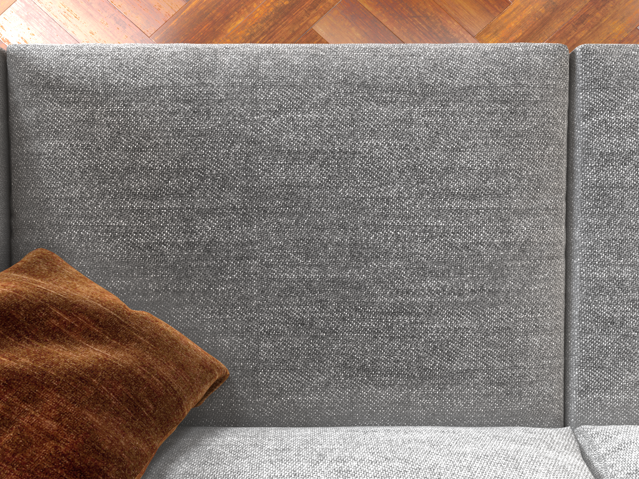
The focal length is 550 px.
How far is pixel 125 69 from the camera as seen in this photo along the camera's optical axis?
1.16 meters

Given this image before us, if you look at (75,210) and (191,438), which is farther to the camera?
(75,210)

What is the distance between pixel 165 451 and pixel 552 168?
0.96 m

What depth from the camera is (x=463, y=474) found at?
98cm

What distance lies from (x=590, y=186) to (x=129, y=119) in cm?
98

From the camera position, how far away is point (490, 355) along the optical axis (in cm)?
117

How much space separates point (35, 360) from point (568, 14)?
1543 mm

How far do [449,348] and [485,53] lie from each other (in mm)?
629

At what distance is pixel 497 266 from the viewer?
1.16m

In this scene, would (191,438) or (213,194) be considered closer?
(191,438)

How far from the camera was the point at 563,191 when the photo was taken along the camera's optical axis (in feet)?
3.89

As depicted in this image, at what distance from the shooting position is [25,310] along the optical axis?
3.15ft

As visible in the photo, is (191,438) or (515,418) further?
(515,418)

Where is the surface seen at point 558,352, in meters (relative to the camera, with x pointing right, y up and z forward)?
(0.52, -0.22, 1.19)

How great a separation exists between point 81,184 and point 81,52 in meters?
0.28

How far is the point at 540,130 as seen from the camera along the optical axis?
116cm

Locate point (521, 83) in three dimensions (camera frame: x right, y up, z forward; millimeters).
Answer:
(422, 352, 1155)

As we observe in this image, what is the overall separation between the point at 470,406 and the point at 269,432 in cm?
43

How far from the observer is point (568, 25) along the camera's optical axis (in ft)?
4.98

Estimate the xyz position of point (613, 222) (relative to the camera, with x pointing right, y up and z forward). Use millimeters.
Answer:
(615, 60, 1156)

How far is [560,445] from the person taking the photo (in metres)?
1.10
